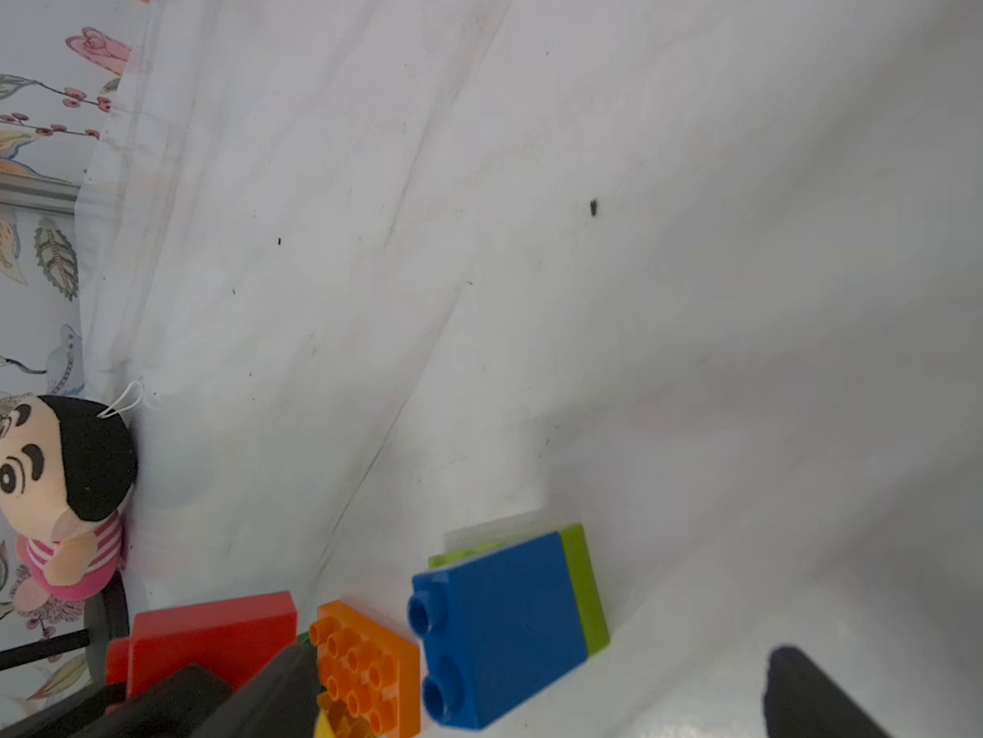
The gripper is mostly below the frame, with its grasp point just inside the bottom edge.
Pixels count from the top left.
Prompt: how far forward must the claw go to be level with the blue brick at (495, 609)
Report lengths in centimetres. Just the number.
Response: 2.5

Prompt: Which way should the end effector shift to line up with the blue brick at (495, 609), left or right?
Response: left

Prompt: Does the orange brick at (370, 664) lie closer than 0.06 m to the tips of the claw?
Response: No.

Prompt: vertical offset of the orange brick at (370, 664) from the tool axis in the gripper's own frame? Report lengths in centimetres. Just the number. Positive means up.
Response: -10.0

